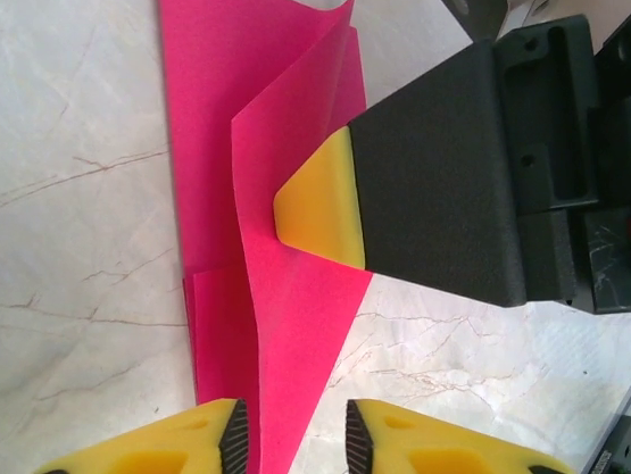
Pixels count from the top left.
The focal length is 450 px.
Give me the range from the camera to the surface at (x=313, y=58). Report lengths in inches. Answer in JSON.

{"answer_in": 6.4}

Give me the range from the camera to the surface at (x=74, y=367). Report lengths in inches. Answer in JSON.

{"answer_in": 4.2}

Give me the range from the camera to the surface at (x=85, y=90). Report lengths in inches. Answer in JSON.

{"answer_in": 4.5}

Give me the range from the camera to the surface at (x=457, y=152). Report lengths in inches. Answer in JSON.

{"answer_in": 3.9}

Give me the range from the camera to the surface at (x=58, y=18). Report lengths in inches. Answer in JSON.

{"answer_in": 4.4}

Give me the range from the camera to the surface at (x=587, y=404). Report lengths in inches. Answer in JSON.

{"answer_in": 14.5}

